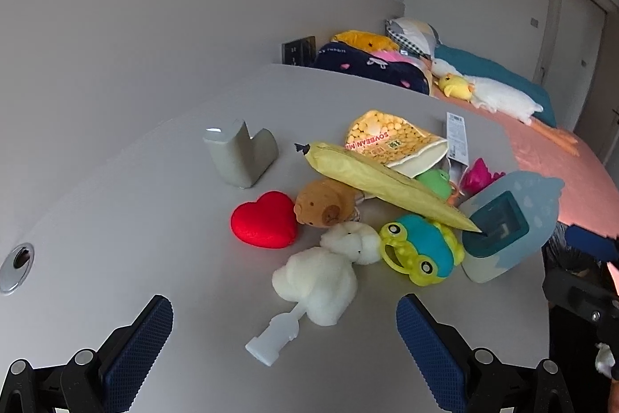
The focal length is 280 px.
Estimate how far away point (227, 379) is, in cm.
13.4
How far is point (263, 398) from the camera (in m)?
0.128
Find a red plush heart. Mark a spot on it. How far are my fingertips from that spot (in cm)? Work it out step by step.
Where the fingertips would meet: pixel (286, 300), depth ~ 13.1 cm
Red plush heart: pixel (266, 222), depth ~ 18.3 cm
Ahead = object depth - fingertip depth = 18.3 - 13.1 = 5.2 cm
Right of the fingertips ~ -1.4 cm
Down from the fingertips ~ -3.9 cm
Distance = sqrt(ahead**2 + right**2 + down**2) = sqrt(5.2**2 + (-1.4)**2 + (-3.9)**2) = 6.6 cm
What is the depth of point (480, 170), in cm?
21.0
